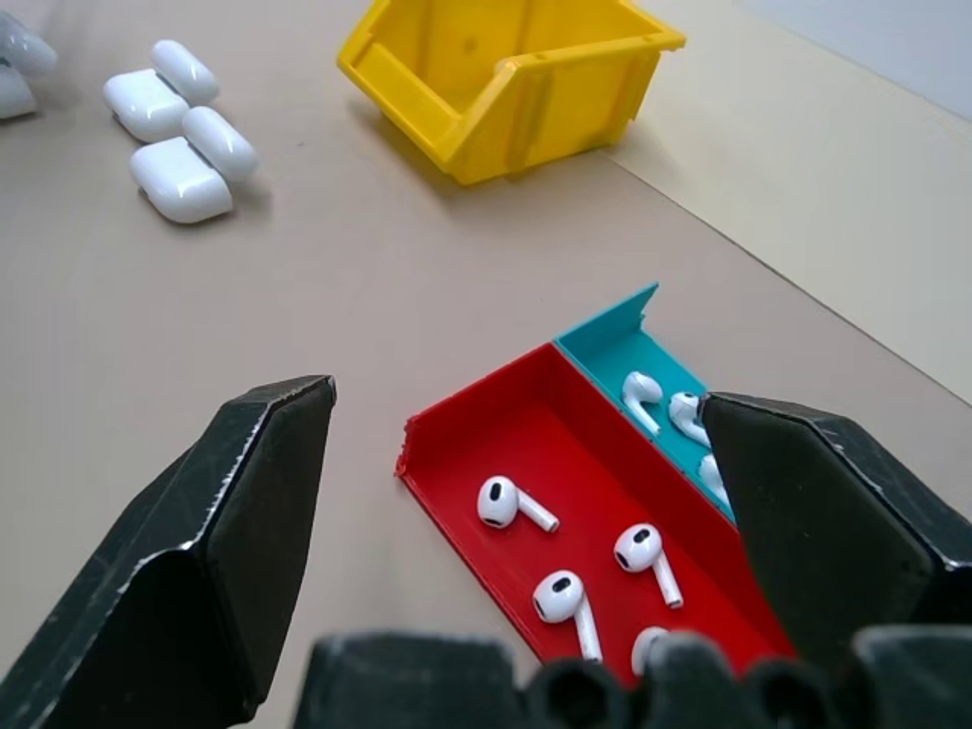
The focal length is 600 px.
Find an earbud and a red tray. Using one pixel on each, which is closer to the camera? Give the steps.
Earbud: at (501, 500), depth ≈ 22.1 cm
Red tray: at (532, 424), depth ≈ 25.6 cm
Comparison: 22.1 < 25.6
Answer: earbud
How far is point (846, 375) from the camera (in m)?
0.31
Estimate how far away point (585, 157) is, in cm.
40.5
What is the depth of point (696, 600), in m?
0.22
